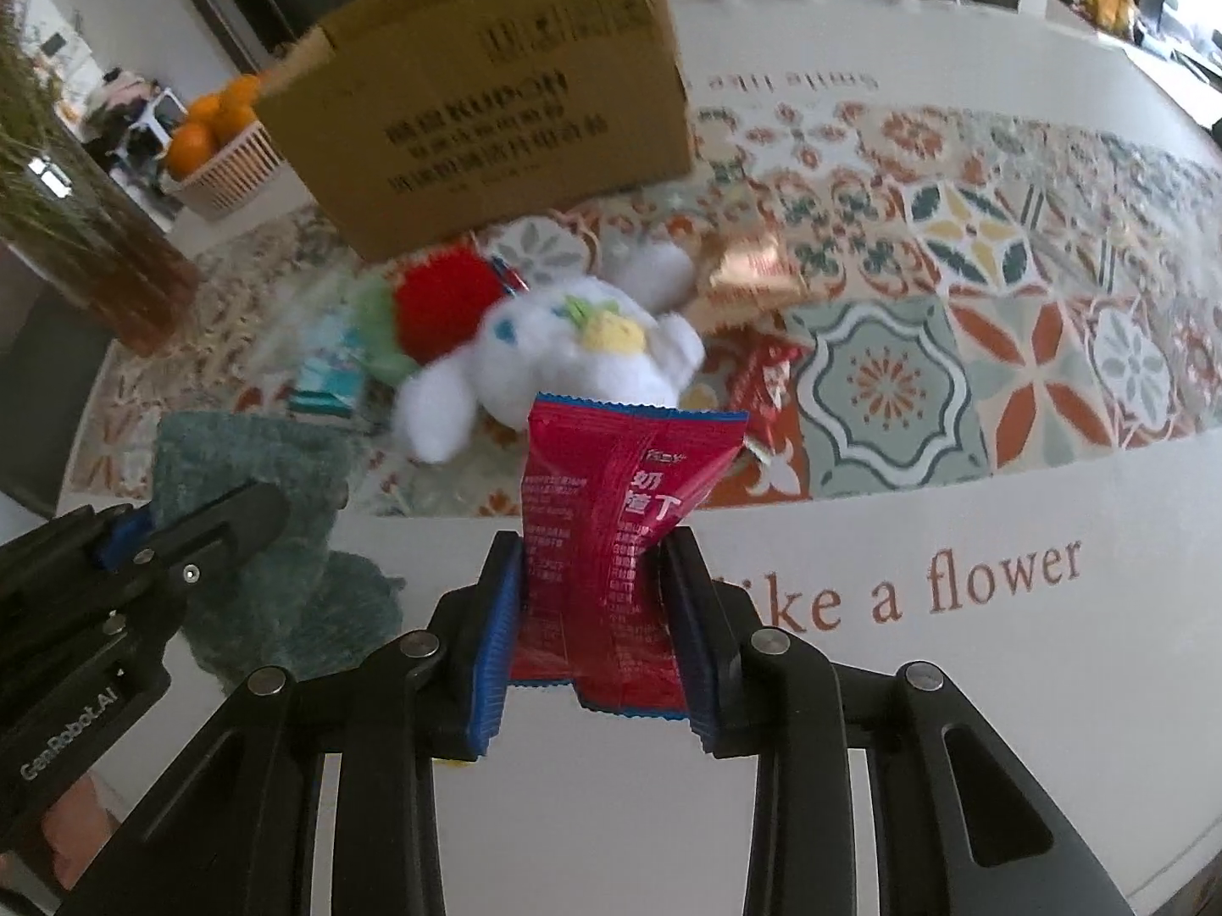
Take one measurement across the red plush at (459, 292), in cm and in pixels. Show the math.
Actual size ≈ 5.4 cm
Edge pixels: (396, 330), (494, 272)
Apparent size = sqrt((494 - 396)^2 + (330 - 272)^2) = 114 px
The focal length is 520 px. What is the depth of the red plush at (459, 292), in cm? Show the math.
Distance from the camera = focal length * actual size / apparent size = 520 * 5.4 / 114 = 24.6 cm
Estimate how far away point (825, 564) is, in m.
0.191
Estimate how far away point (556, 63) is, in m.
0.224
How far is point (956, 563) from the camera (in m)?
0.174
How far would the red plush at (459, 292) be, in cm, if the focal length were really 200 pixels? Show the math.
Distance from the camera = focal length * actual size / apparent size = 200 * 5.4 / 114 = 9.5 cm
